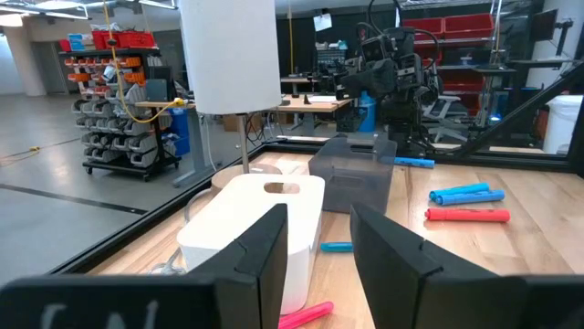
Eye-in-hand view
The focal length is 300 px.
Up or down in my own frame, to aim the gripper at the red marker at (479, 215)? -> Shift down.
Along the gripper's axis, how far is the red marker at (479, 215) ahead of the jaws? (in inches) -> Still 12 in.
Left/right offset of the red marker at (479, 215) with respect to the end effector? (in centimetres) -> About 27 cm to the right.
